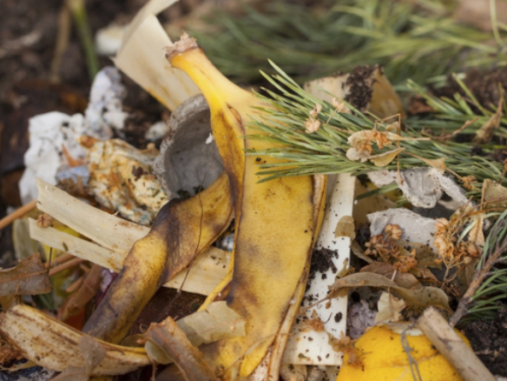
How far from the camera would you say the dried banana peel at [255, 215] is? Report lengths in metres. 0.582 m
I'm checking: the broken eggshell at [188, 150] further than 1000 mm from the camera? Nope
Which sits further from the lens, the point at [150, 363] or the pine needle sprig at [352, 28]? The pine needle sprig at [352, 28]
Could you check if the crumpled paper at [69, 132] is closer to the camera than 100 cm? Yep
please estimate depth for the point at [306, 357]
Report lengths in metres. 0.568 m
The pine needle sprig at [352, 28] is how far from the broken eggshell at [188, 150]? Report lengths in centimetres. 21.3 cm
